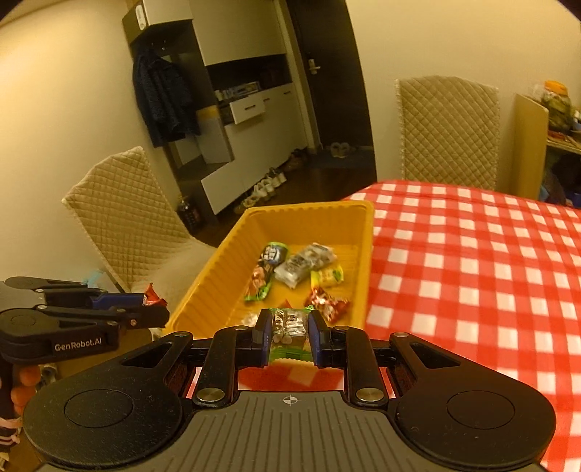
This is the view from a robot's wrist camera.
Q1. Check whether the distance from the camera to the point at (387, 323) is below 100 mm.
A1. No.

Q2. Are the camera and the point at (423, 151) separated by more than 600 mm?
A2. Yes.

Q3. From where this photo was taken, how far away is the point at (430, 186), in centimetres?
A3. The point at (430, 186) appears at a camera distance of 51.4 cm.

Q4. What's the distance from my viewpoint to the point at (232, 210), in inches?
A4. Looking through the camera, the point at (232, 210) is about 92.8 in away.

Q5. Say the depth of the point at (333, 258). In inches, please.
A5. Relative to the camera, the point at (333, 258) sits at a depth of 16.0 in.

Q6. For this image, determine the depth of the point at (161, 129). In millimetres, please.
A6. The distance between the lens and the point at (161, 129) is 1781 mm.

